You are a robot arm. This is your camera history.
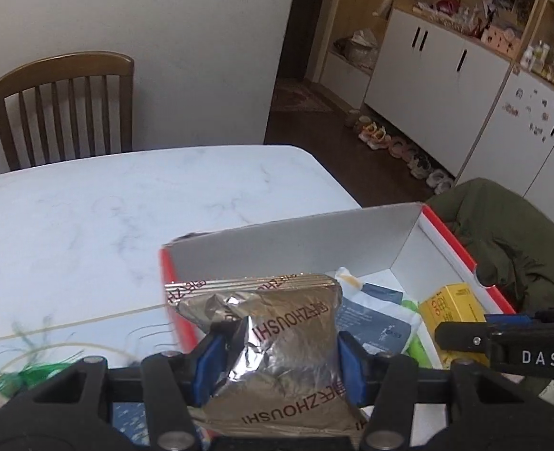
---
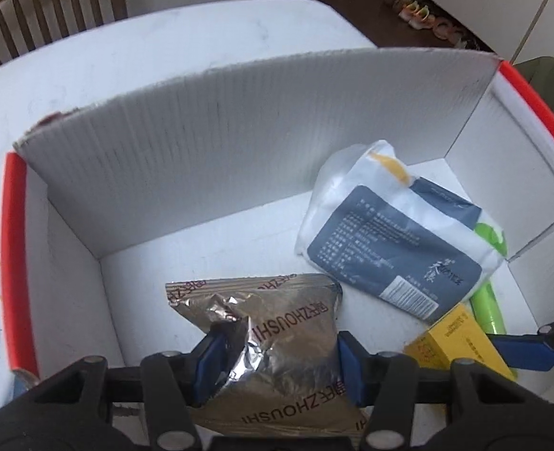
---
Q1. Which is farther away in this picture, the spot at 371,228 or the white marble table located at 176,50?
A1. the white marble table located at 176,50

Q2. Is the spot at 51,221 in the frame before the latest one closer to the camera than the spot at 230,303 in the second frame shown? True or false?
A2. false

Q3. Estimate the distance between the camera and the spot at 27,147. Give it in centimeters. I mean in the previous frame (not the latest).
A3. 89.4 cm

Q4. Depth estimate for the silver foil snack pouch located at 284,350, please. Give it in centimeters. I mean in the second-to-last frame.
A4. 12.7 cm

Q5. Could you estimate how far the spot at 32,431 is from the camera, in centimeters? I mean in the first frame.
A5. 4.9 cm

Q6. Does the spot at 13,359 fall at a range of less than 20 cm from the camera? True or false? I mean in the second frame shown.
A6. true

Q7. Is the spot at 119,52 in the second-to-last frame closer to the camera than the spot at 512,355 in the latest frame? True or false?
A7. false

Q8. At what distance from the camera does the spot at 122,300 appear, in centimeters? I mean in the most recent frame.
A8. 19.7 cm

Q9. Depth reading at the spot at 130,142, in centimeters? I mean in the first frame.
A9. 106.0 cm

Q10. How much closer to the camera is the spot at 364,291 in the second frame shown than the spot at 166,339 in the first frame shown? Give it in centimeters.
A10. 11.4 cm

